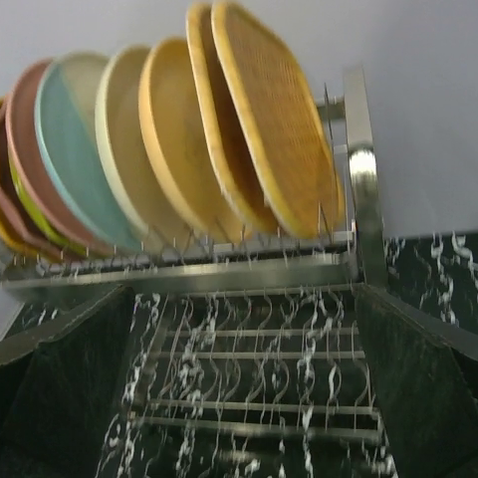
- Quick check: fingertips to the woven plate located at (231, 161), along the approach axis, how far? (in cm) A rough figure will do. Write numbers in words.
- Thirteen centimetres.
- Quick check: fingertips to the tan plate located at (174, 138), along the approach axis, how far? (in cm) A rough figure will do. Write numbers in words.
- Twenty-one centimetres.
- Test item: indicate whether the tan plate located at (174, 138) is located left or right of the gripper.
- Left.
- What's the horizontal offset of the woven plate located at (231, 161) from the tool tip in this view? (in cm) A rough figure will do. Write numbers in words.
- Left by one centimetre.
